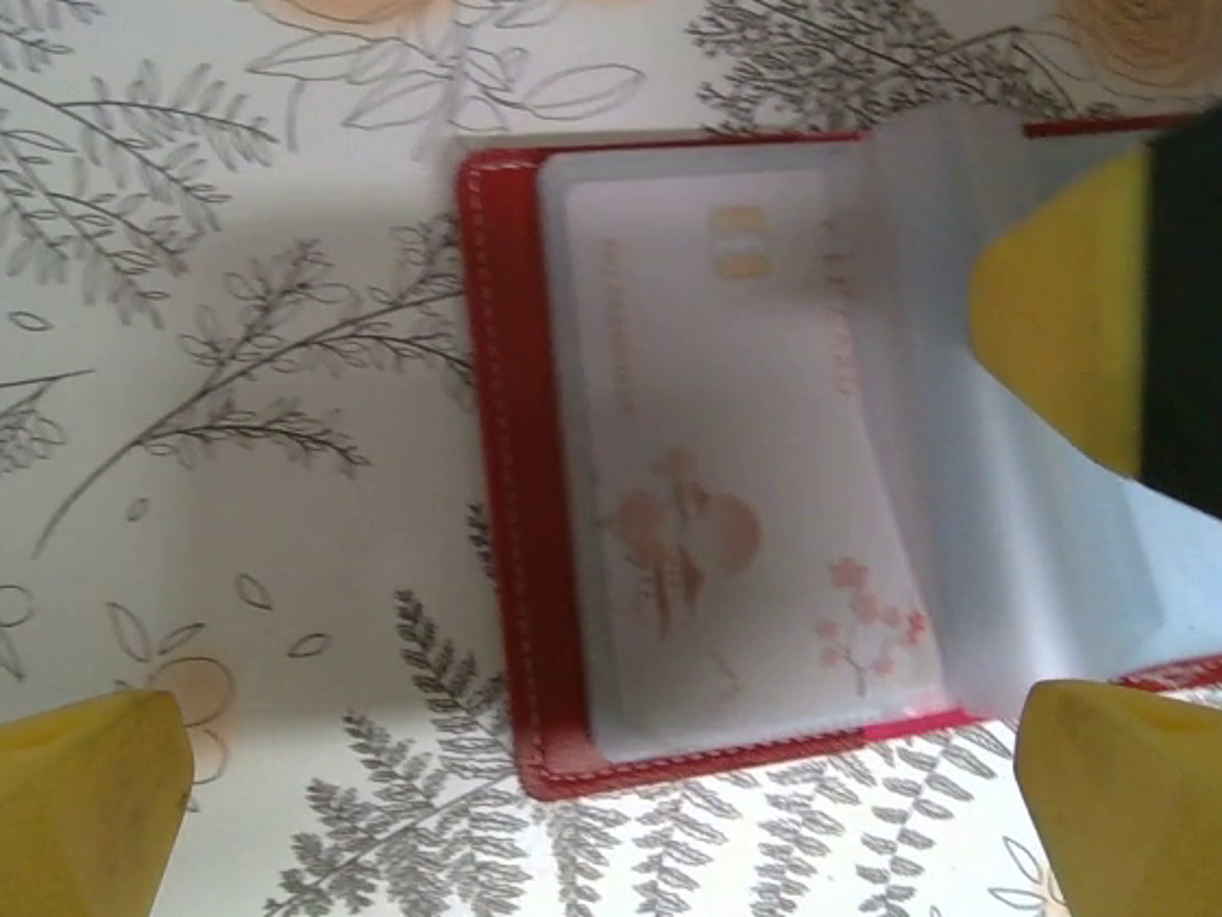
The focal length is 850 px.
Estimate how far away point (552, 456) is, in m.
0.135
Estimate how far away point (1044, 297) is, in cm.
10.1
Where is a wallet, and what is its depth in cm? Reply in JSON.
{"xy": [789, 536], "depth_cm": 13.6}
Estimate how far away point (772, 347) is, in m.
0.136
